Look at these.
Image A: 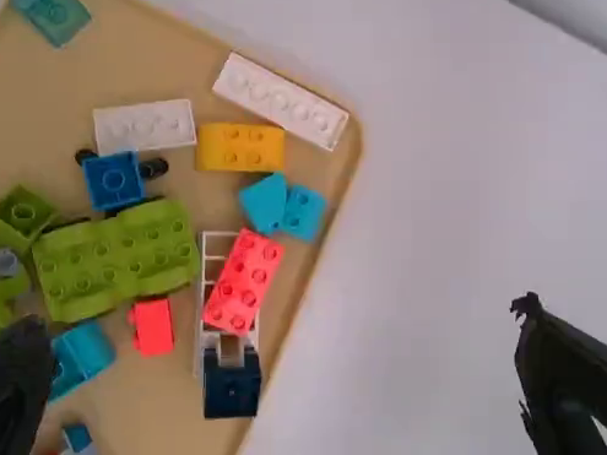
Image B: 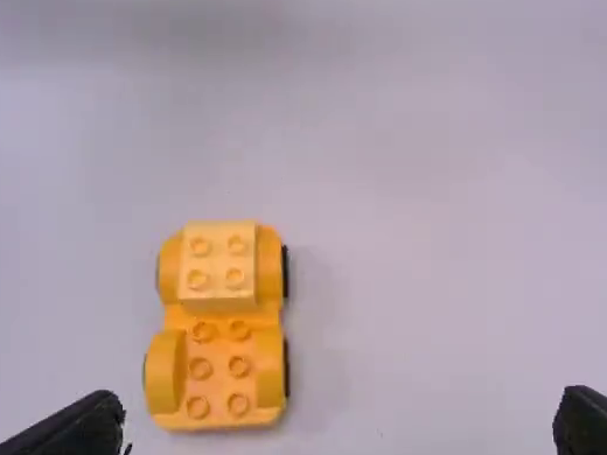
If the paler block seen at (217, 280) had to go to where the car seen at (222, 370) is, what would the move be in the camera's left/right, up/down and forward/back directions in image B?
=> right: 2 mm / down: 38 mm / back: 1 mm
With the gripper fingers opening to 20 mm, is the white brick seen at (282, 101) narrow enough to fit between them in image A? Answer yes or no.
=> no
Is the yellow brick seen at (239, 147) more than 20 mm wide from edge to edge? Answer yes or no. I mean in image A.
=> yes
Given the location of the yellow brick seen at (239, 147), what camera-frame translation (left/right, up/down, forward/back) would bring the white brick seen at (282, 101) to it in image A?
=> left: 29 mm / down: 34 mm / back: 16 mm
